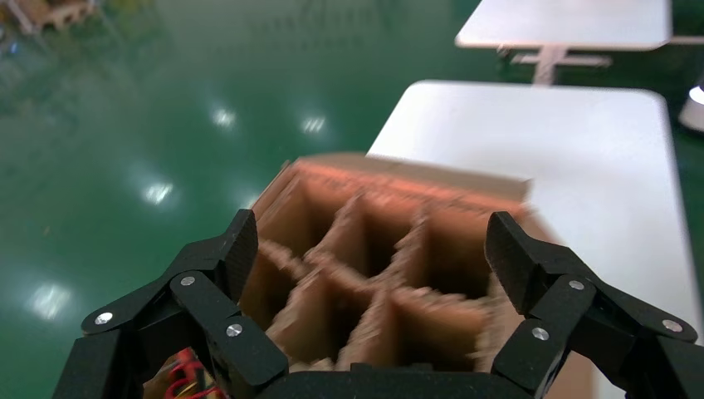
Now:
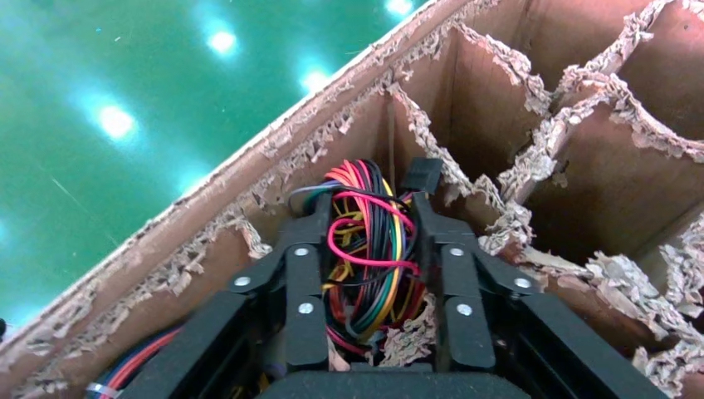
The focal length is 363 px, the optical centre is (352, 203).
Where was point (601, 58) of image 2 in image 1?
[321, 243]
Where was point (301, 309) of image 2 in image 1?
on the gripper
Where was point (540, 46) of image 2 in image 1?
[325, 216]
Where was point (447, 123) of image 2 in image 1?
[273, 284]
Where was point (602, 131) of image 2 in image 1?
[333, 281]
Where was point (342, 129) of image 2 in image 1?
hidden
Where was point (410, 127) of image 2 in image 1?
hidden
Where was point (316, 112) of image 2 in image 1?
hidden
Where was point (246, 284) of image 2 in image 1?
on the gripper
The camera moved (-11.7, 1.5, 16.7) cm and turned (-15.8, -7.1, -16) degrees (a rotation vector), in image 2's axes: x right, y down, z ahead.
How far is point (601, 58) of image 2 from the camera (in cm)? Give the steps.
In image 1: (321, 243)
Lens distortion: small
With the camera's turn undone = (321, 243) rotated by (15.8, 7.1, 16) degrees = (370, 140)
Shift in x = 370 − 601 = -231 px
Pixels from centre = 370 − 352 = 18 px
Depth = (focal length × move right − pixels from centre × move ahead) ÷ shift = (363 × (-11.7) − 18 × 16.7) ÷ (-231) = (-4247.1 − 300.6) ÷ (-231) = -4547.7 ÷ (-231) = 19.7 cm
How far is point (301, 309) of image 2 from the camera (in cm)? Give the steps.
In image 1: it moves with the camera, so can't triangulate
Depth by eye ≈ 9.3 cm
